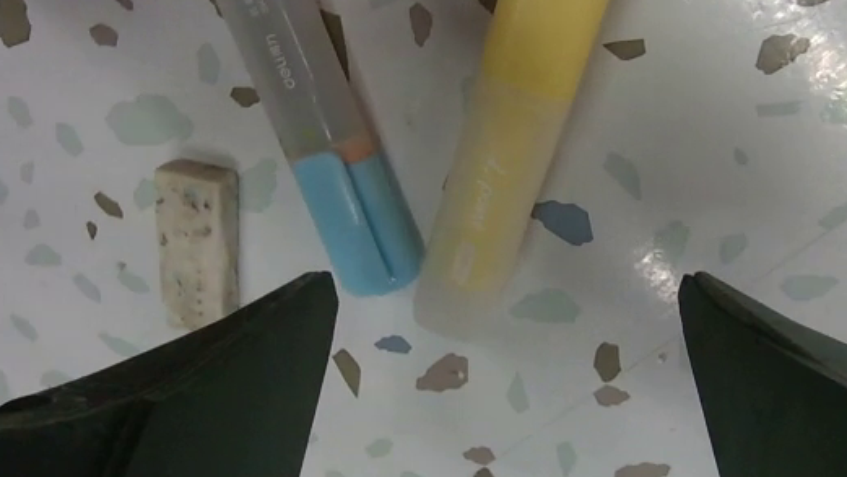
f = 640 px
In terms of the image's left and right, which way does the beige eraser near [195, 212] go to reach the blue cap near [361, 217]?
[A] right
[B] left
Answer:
A
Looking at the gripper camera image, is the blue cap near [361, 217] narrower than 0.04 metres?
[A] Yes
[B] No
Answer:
A
